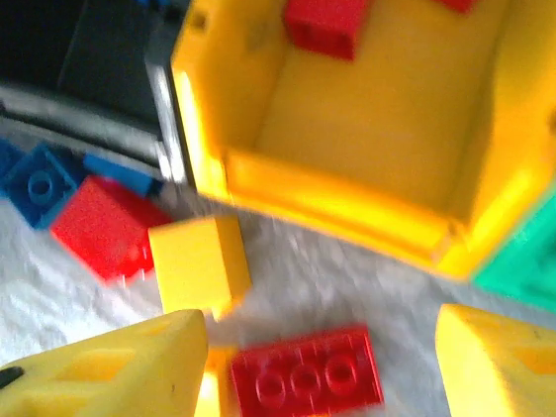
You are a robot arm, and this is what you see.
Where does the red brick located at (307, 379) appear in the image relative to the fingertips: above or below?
below
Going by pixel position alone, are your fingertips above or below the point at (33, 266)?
below
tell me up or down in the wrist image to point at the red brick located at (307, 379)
down
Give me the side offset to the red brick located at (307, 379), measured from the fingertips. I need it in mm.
6 to the left
